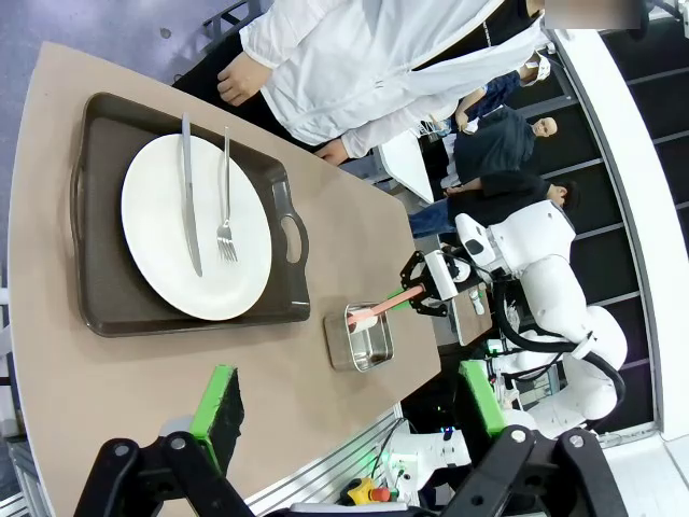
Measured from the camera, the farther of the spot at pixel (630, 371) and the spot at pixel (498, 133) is the spot at pixel (630, 371).
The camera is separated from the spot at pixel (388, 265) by 1062 millimeters.
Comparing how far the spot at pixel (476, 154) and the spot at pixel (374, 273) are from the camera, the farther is the spot at pixel (476, 154).
